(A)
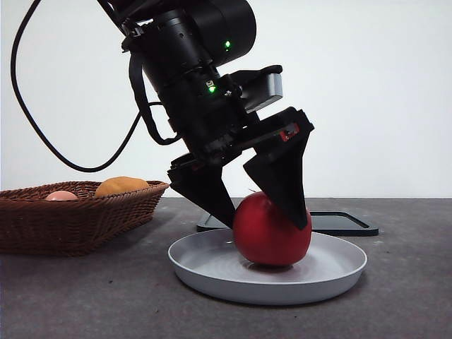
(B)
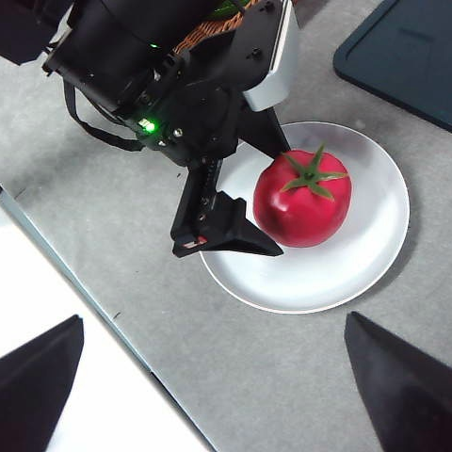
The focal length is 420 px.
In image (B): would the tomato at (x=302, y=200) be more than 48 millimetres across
Yes.

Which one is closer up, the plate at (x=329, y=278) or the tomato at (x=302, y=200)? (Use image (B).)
The tomato.

